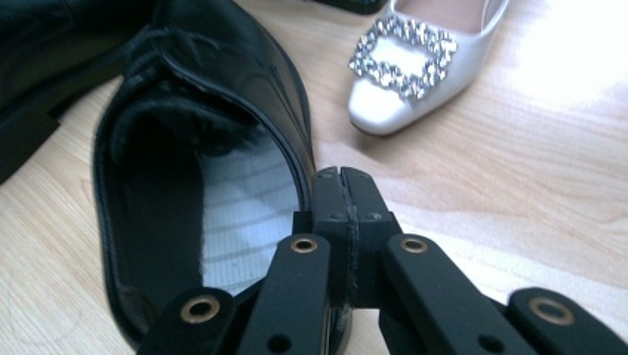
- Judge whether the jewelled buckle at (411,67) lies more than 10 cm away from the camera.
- Yes.
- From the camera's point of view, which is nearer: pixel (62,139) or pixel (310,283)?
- Pixel (310,283).
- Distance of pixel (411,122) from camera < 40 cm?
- Yes.
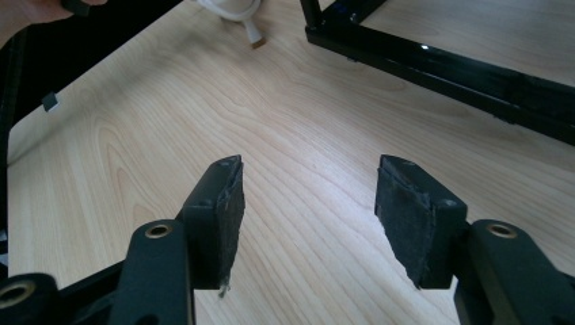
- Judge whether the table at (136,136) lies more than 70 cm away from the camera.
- No.
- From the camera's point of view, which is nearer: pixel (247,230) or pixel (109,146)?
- Pixel (247,230).
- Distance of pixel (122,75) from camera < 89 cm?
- Yes.
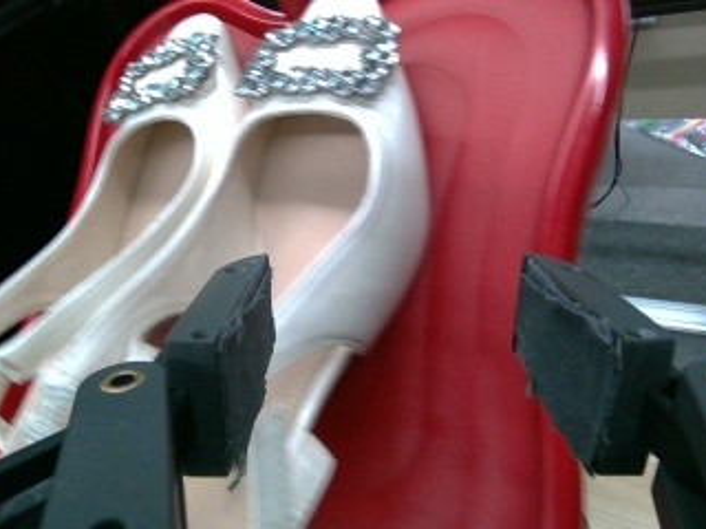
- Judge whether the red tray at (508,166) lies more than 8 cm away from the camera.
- Yes.
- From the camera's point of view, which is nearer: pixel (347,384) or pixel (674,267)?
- Pixel (347,384).
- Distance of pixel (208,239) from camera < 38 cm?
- Yes.
